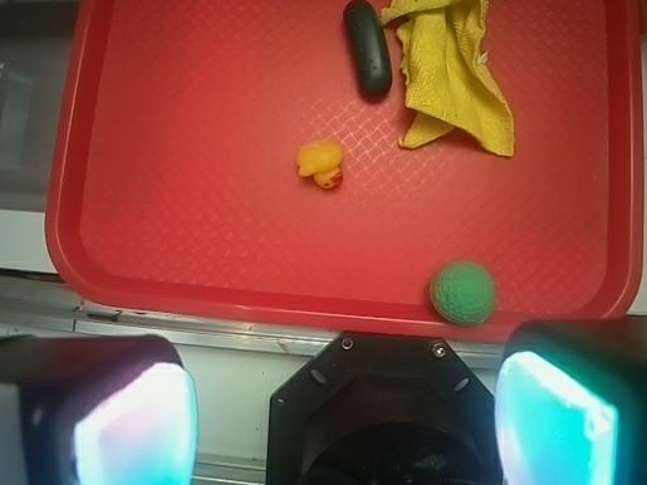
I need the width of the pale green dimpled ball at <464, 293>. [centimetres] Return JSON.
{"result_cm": 4.1}
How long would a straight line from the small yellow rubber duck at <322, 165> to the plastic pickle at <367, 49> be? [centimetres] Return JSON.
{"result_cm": 8.6}
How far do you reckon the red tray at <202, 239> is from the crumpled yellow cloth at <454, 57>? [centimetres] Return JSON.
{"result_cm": 21.8}
